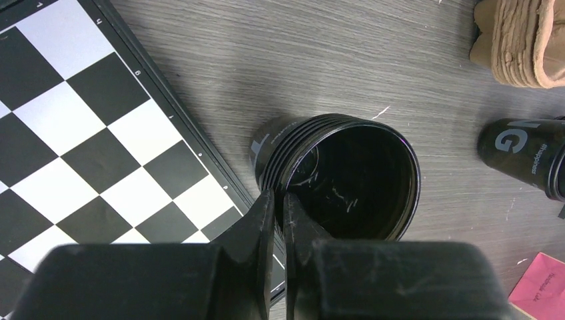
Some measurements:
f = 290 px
the chessboard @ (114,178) approach depth from the fingertips - 40 mm
the chessboard sideways distance from gripper - Left 118 mm
the cup @ (336,158) horizontal offset from tool tip - Right 42 mm
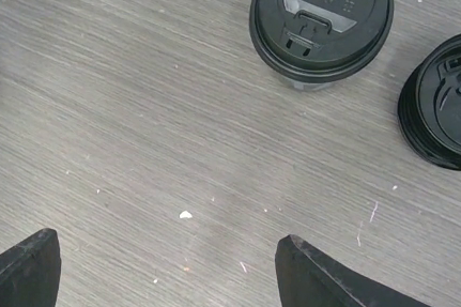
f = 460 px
the black lid @ (322,3) approach depth from the fingertips - 189 mm
the black lid @ (322,3) sideways distance from gripper - Right 95 mm
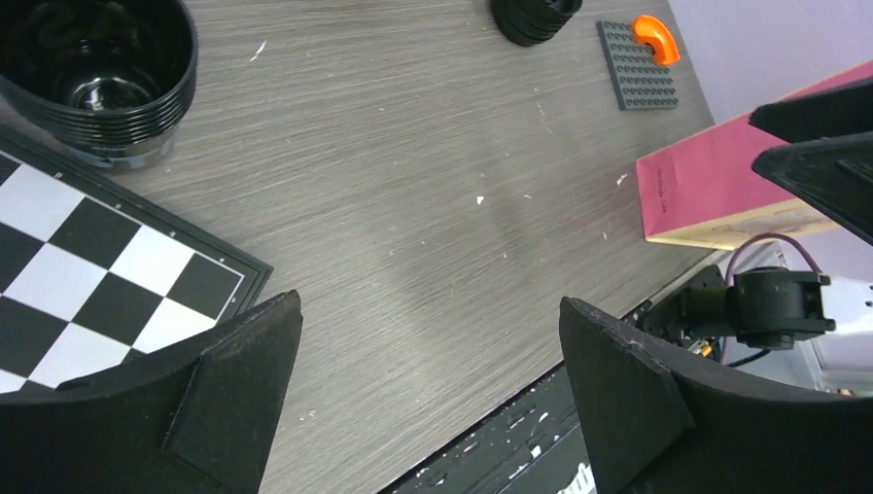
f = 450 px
the chessboard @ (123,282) approach depth from the fingertips - 81 mm
the chessboard sideways distance from gripper - Left 196 mm
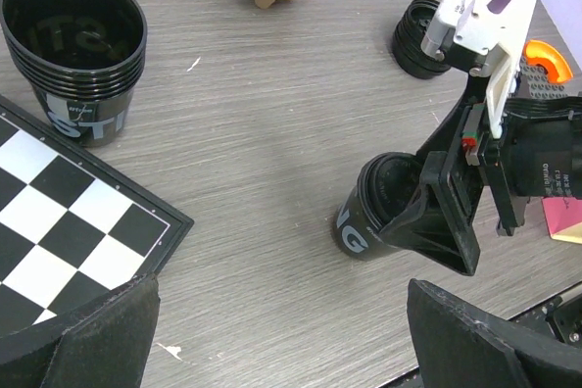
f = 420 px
the chessboard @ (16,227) approach depth from the fingertips - 125 mm
the chessboard sideways distance from gripper - Left 203 mm
